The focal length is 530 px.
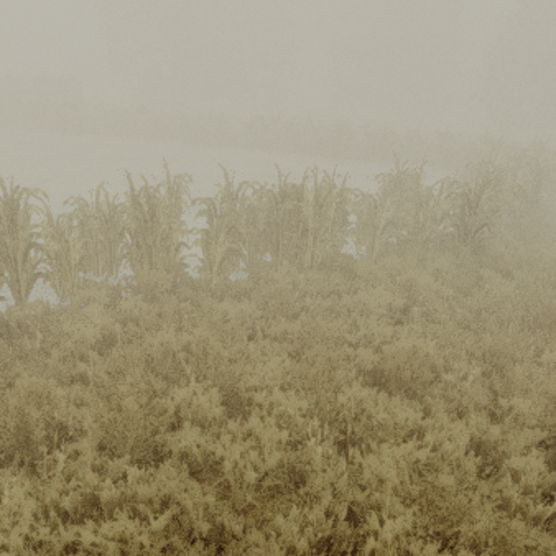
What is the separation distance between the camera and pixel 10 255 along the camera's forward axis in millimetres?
7638

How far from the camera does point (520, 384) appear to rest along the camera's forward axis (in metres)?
5.84

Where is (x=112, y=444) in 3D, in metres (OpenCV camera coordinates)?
(-1.50, 1.52, 4.55)

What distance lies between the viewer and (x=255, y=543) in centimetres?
329

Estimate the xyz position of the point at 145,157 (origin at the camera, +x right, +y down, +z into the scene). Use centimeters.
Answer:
(-664, -583, 2673)

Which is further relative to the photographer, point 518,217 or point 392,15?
point 392,15

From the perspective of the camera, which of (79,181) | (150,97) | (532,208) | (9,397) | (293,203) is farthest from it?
(150,97)

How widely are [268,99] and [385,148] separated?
32.5 metres

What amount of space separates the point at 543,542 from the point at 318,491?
1.72 metres

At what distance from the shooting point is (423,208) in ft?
35.2

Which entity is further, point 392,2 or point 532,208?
point 392,2

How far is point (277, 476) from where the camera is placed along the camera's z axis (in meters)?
4.55

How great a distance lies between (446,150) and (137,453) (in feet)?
84.7

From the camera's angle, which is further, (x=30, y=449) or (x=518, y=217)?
(x=518, y=217)

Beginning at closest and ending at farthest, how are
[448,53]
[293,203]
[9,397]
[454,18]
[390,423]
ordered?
[9,397]
[390,423]
[293,203]
[454,18]
[448,53]

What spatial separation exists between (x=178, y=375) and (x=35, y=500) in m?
2.37

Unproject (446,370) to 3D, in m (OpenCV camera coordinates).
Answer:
(2.08, 1.19, 6.52)

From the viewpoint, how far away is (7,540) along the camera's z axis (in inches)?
118

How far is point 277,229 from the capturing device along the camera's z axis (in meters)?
10.5

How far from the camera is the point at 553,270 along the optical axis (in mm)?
10064

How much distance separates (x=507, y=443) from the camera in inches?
201

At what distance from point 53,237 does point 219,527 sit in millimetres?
5694
